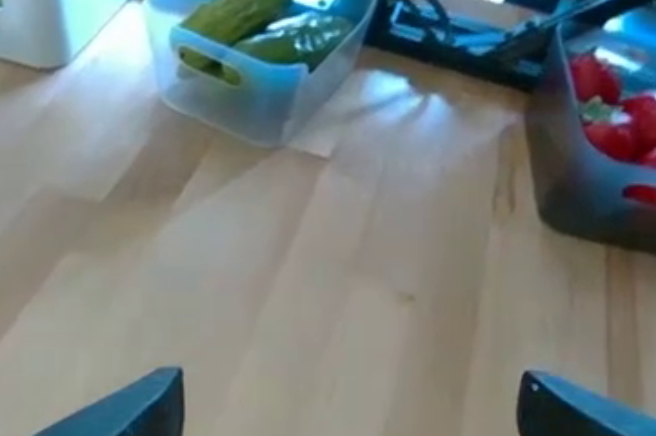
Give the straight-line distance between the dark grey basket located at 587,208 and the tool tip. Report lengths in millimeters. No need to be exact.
413
